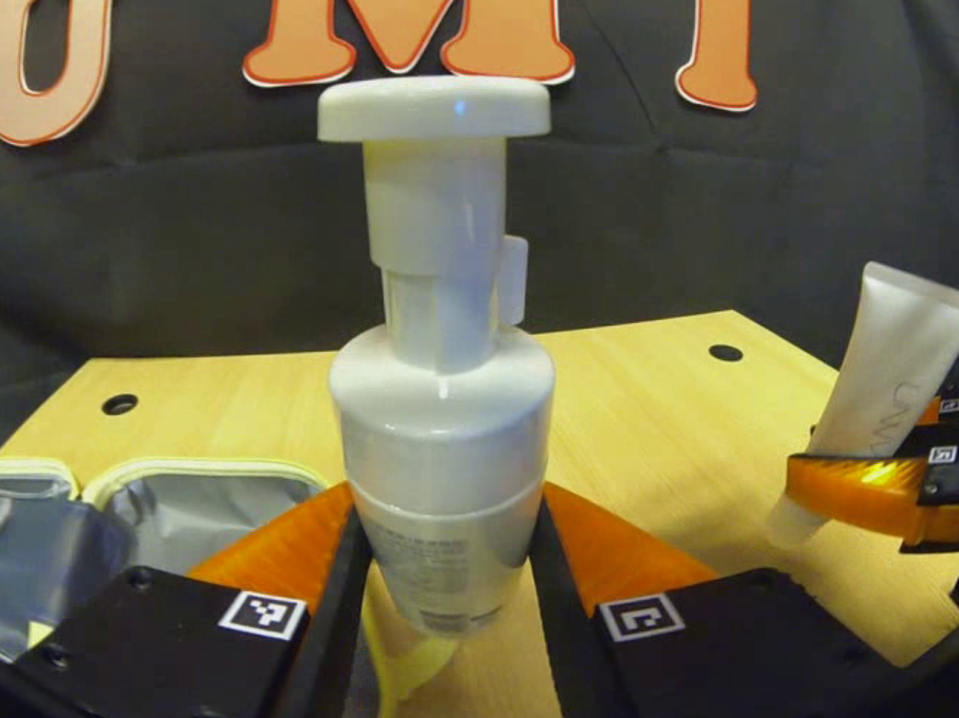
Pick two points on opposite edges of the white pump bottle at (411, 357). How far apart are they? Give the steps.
Actual size ≈ 4.5 cm
Edges: (335, 359), (547, 354)
Size in pixels = √((547 − 335)² + (359 − 354)²) = 212 px
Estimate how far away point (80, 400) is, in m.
0.48
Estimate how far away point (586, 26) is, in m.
0.47
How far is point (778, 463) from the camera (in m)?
0.38
